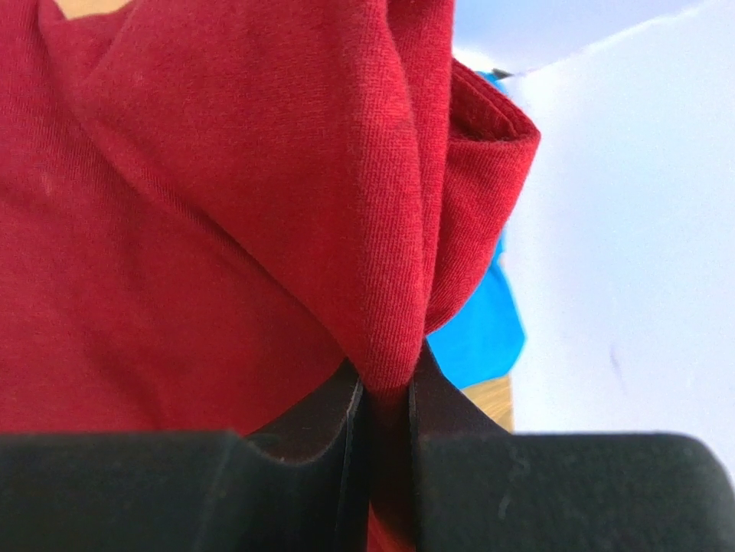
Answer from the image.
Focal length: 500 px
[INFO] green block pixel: No green block in view.
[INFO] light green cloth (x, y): Not in this picture.
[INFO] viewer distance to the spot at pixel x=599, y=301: 39.9 cm.
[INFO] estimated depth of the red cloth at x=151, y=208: 16.5 cm.
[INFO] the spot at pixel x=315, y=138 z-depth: 11.8 cm.
